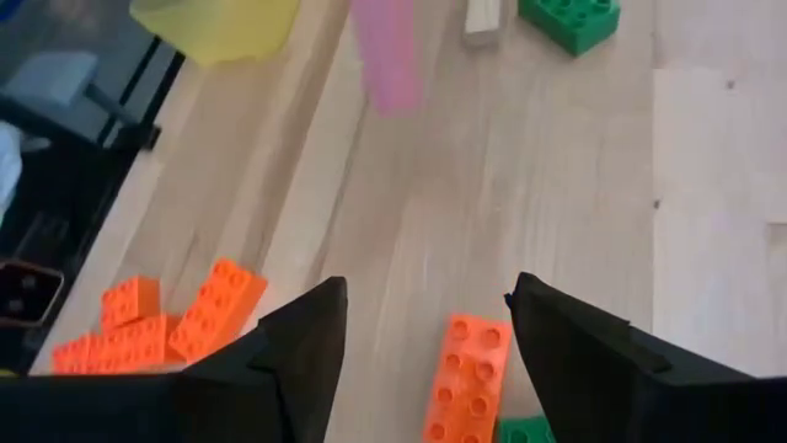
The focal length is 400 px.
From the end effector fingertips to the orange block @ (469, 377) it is 99 mm.
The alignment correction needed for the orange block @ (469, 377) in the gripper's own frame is 25 mm to the right and 79 mm down.
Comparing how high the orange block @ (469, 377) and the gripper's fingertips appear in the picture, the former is lower.
